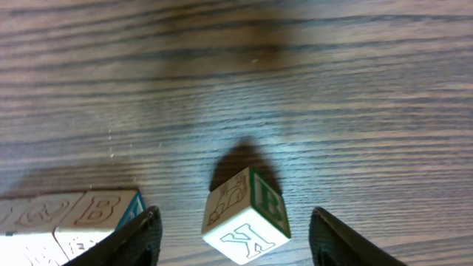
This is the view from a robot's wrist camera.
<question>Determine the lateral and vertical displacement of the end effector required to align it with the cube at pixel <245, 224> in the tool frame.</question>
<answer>Right: 1 centimeter / down: 1 centimeter</answer>
